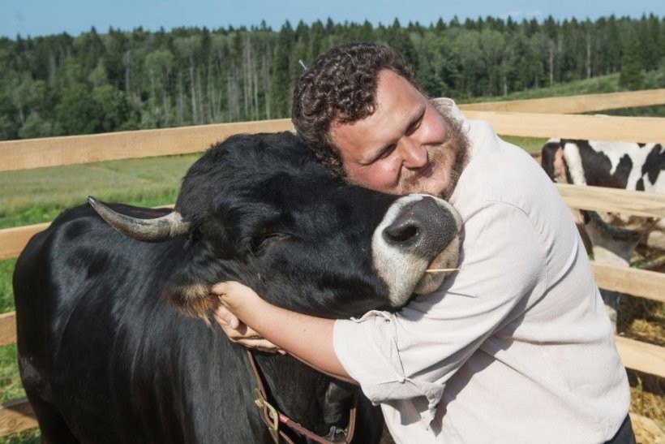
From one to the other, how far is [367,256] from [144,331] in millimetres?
1567

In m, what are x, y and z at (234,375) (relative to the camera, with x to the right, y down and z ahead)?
(-0.36, 0.57, 2.92)

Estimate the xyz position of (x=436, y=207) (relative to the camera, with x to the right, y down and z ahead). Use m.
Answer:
(0.27, -0.04, 2.02)

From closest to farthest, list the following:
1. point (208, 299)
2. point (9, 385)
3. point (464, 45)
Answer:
1. point (208, 299)
2. point (9, 385)
3. point (464, 45)

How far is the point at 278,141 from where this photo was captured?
8.52 feet

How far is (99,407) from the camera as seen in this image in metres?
3.66

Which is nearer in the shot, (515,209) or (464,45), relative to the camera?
(515,209)

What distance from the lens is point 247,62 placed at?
193ft

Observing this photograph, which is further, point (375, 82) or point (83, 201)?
point (83, 201)

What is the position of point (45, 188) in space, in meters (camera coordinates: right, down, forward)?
(-6.89, -0.80, 18.81)

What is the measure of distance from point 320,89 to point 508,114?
142 inches

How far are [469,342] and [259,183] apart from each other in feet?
2.69

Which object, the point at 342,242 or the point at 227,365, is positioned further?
the point at 227,365

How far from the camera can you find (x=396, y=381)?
7.00 feet

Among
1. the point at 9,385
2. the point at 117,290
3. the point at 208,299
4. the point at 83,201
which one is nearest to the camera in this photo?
the point at 208,299

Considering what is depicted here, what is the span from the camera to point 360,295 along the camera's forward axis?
2.30 m

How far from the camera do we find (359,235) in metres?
2.22

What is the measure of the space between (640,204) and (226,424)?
281 centimetres

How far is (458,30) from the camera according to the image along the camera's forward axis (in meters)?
65.4

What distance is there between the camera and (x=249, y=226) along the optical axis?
2.43 metres

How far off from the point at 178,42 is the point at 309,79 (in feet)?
202

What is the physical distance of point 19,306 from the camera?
4.48 meters

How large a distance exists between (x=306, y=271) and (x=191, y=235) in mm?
500
